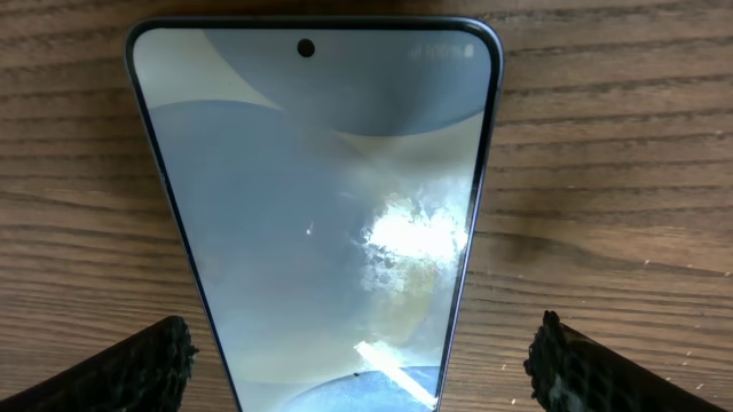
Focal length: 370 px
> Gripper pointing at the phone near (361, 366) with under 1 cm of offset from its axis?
No
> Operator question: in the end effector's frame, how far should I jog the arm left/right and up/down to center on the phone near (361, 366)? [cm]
Go 0.1 cm left and 2.9 cm down.
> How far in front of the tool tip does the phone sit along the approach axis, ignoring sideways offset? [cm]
I'd say 1.6 cm.
